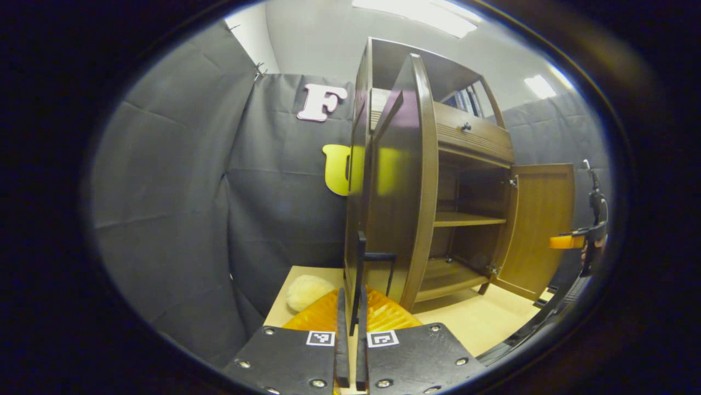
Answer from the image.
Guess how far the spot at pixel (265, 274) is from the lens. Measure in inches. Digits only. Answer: 22.3
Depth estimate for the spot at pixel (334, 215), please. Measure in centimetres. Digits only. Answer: 58.7
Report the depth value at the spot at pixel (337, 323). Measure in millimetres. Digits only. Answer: 82
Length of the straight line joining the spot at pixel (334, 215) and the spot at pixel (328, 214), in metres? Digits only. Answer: 0.021
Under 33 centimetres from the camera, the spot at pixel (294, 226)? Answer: no
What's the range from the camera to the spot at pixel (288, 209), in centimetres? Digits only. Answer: 56.6
